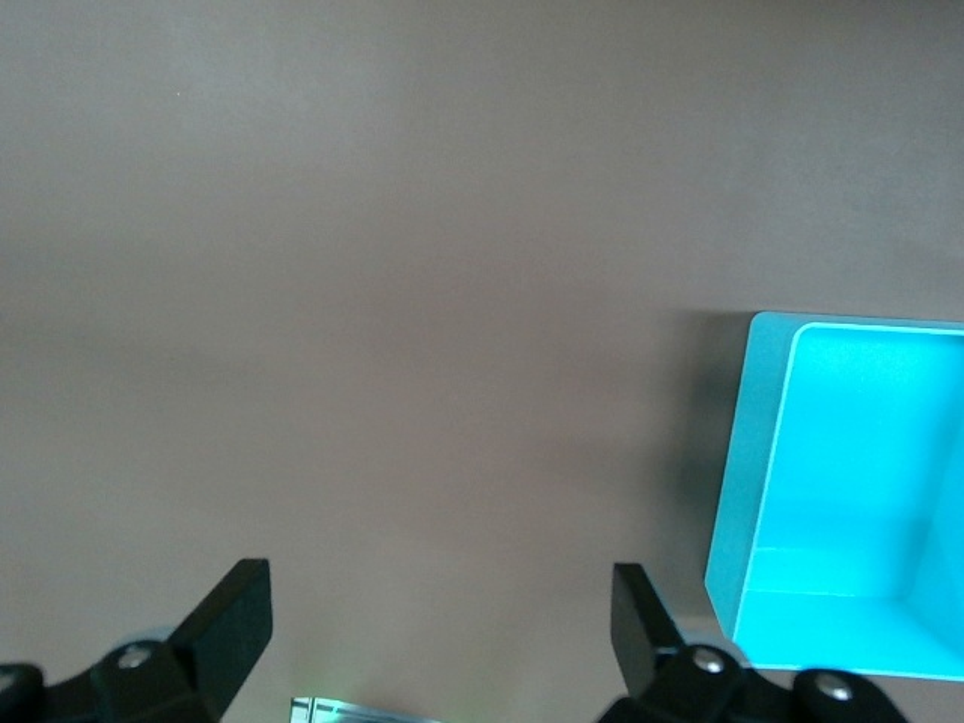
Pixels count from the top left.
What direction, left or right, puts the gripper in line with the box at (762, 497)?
right
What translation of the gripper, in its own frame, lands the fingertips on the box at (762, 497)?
0.246 metres to the right, 0.089 metres down, 0.311 metres forward
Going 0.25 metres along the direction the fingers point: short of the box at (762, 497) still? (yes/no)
yes
